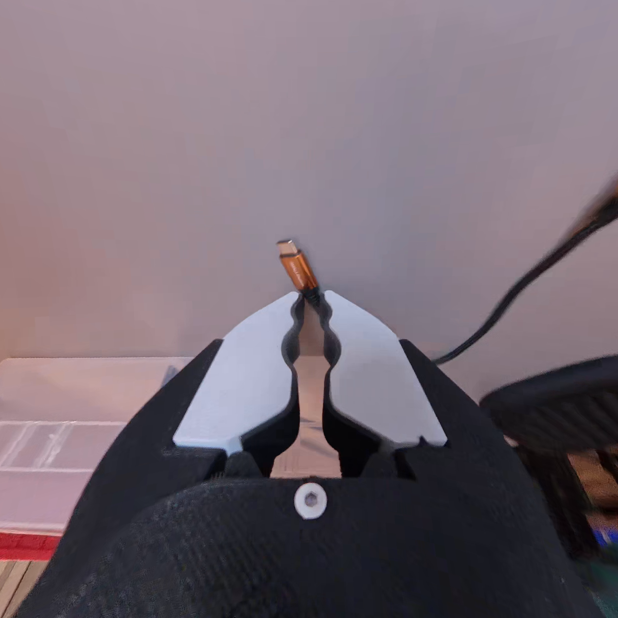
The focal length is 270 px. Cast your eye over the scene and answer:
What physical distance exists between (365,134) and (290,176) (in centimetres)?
3.0

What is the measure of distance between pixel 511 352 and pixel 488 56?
0.174m

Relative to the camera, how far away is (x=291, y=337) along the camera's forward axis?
0.102 meters

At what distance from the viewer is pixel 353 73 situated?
8.1 centimetres

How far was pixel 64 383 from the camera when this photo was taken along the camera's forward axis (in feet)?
0.622

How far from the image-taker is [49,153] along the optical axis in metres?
0.102

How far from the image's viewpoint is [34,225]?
124 millimetres

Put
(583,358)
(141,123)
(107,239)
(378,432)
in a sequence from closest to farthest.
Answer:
(378,432)
(141,123)
(107,239)
(583,358)

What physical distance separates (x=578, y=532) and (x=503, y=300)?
4.185 feet

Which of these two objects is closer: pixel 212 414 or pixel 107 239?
pixel 212 414

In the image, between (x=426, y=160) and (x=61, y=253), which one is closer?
(x=426, y=160)

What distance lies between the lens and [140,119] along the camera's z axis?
92mm

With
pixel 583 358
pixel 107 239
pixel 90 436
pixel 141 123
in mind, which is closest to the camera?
pixel 141 123

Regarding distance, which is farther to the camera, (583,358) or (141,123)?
(583,358)

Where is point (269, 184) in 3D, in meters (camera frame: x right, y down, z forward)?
(-0.015, -0.048, 0.107)

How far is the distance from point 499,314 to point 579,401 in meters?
0.112

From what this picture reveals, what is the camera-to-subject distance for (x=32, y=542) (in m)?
0.422

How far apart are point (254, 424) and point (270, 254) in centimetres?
8.6

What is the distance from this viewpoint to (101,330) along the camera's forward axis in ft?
0.601

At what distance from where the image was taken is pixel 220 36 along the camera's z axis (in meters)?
0.077

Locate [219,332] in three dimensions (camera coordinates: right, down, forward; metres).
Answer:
(-0.059, 0.016, 0.181)

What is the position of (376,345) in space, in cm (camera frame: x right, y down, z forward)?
(2.3, 1.2, 9.3)

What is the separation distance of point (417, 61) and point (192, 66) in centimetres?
6.5
